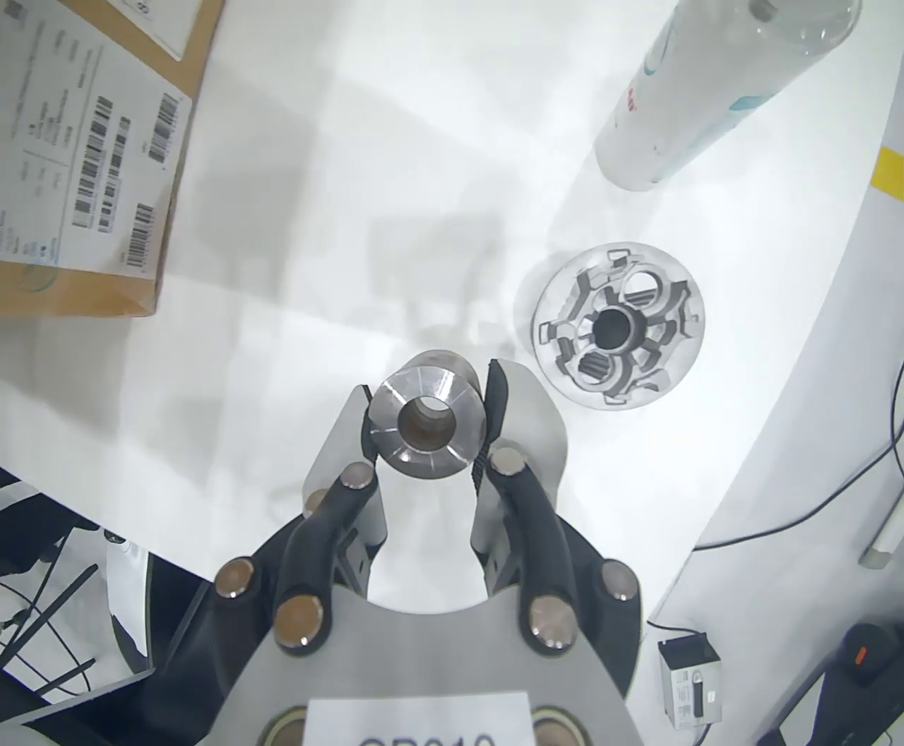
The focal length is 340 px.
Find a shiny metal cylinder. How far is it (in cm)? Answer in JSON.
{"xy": [434, 392], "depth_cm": 10.7}
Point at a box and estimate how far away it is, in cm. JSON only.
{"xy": [99, 81], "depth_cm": 12.4}
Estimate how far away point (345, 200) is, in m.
0.176
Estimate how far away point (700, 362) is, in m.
0.169
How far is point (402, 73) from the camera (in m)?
0.161
